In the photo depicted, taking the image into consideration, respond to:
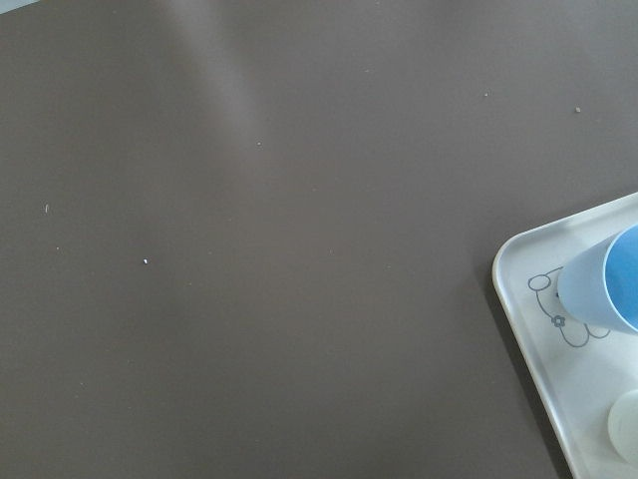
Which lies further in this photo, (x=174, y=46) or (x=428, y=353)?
(x=174, y=46)

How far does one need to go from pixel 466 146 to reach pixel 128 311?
31.7 centimetres

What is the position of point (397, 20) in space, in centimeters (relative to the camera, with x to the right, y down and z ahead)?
(7.1, -20.3, 42.4)

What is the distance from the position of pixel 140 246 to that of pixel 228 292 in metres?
0.086

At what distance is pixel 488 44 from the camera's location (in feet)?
1.370

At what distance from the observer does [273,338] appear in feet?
1.227

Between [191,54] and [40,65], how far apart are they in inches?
5.53

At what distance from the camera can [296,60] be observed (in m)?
0.419

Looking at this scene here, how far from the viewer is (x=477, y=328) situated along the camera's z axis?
372 mm

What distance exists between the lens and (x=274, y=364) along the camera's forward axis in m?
0.370

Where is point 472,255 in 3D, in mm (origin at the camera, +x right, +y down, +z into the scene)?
(126, 11, 383)

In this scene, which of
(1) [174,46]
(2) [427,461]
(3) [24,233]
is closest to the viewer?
(2) [427,461]

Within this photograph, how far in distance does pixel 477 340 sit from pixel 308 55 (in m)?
0.286

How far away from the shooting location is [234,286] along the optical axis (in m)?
0.382

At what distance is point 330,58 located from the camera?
418 mm

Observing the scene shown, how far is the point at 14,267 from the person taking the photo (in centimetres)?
39.0

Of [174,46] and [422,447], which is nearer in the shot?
[422,447]

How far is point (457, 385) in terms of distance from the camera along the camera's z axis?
364mm

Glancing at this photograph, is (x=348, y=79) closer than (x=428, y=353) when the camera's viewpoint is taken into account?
No

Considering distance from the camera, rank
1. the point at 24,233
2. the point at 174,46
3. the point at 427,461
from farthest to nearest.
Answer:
the point at 174,46
the point at 24,233
the point at 427,461

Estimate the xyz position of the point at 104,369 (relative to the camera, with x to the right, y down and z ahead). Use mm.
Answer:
(-173, 102, 373)

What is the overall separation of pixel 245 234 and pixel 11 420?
23.7 cm

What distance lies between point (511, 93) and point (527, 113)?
0.074 feet
